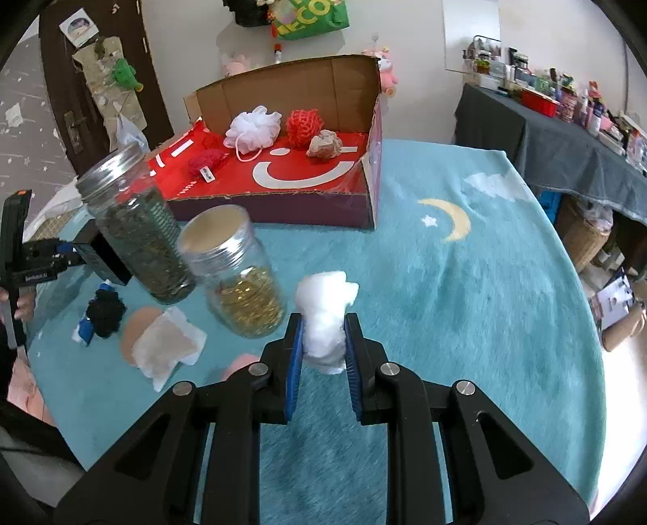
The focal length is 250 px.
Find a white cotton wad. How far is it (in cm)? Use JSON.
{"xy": [325, 311], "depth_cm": 11.2}
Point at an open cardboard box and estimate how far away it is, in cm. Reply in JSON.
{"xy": [282, 81], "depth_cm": 33.8}
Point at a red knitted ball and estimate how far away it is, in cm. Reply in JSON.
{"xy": [304, 128], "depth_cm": 32.7}
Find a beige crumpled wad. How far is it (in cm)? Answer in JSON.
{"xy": [324, 144], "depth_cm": 28.2}
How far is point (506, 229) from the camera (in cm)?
19.1
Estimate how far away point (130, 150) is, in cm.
11.3
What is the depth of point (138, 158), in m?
0.12
